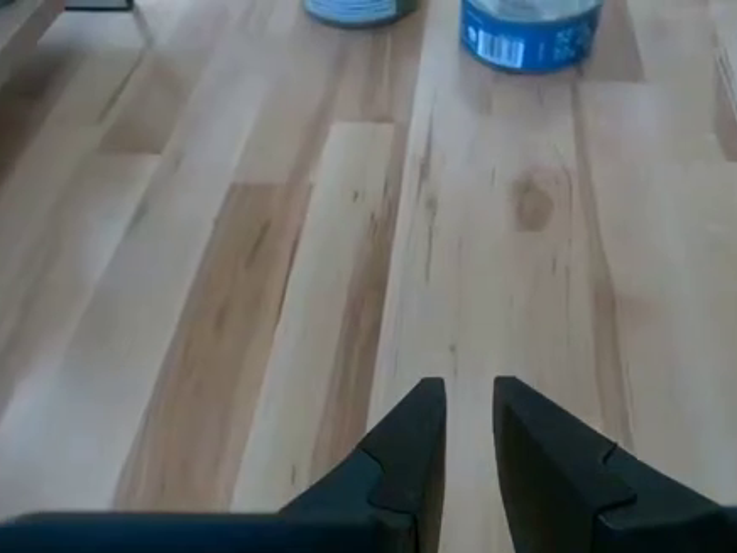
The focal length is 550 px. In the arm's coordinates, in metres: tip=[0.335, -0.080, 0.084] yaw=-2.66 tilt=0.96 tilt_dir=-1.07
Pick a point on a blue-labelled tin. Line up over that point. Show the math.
Blue-labelled tin: pixel (524, 34)
Spot straight below the gripper: (464, 523)
Offset right in the image ≈ 0.045 m
Offset up in the image ≈ 0.250 m
Image right, in the arm's axes = (cos(yaw), sin(yaw)) = (cos(-2.66), sin(-2.66)) = (-0.886, -0.463)
Image up, in the arm's axes = (-sin(yaw), cos(yaw)) = (0.463, -0.886)
Move = offset right × image right + offset up × image up = 0.045 × (-0.886, -0.463) + 0.250 × (0.463, -0.886) = (0.076, -0.242) m
Goal = tip + move = (0.335, -0.080) + (0.076, -0.242) = (0.411, -0.322) m
Length of the move = √(0.076² + (-0.242)²) = 0.254 m
Lined up already (within 0.02 m)? 0.254 ≥ 0.02, so no
